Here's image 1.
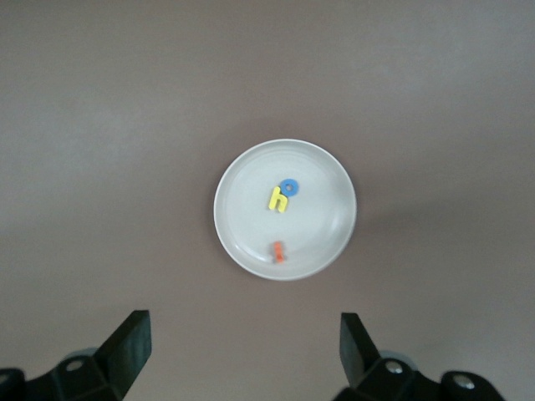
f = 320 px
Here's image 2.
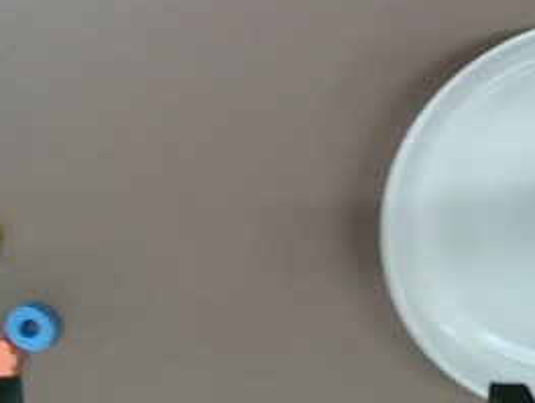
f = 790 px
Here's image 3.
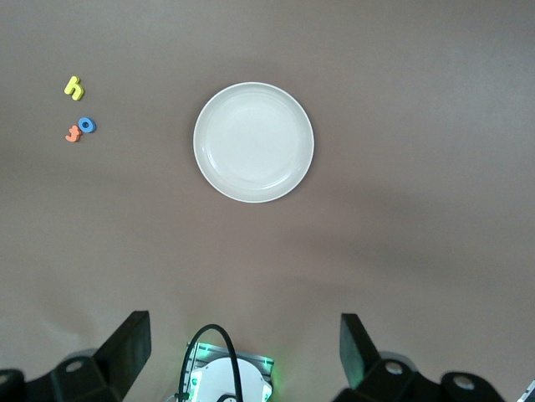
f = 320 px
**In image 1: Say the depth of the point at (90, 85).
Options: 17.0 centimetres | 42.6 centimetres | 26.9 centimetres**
42.6 centimetres

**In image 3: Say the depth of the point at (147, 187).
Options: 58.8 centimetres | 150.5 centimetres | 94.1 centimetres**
58.8 centimetres

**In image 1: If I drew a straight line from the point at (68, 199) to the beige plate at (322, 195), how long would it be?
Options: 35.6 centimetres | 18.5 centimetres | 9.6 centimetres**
35.6 centimetres

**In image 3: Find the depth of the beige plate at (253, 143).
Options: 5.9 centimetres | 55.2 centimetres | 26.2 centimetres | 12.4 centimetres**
55.2 centimetres

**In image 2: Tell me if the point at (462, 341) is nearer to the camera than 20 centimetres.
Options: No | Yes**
No

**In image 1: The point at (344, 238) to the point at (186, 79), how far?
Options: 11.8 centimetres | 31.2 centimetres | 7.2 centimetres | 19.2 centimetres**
31.2 centimetres

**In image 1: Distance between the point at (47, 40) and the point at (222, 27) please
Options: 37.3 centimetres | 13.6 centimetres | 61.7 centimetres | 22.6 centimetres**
22.6 centimetres

